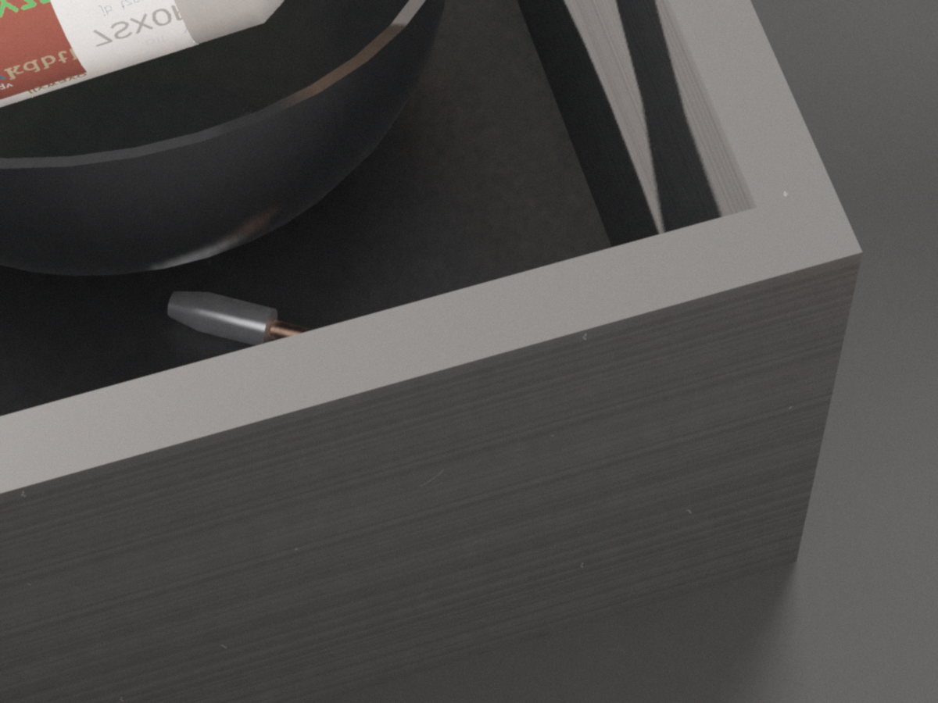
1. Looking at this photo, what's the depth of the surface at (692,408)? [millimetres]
395
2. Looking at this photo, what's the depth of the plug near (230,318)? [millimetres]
488
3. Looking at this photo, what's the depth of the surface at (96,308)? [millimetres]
500
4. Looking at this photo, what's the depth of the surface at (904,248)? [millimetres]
503
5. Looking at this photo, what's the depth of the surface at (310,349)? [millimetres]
360
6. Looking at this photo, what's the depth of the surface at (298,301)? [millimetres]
499
